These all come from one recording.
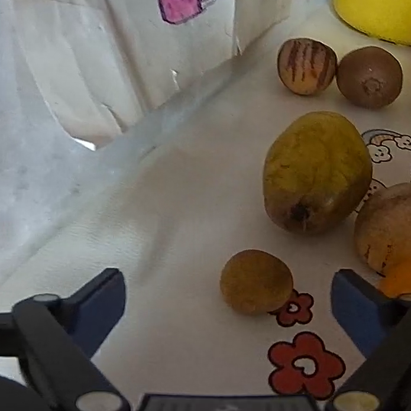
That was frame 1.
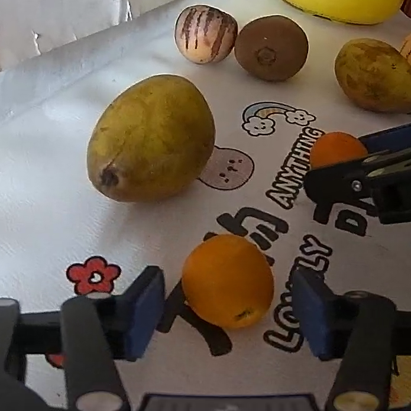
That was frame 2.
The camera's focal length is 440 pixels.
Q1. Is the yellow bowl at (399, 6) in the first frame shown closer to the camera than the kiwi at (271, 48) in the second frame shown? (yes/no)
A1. no

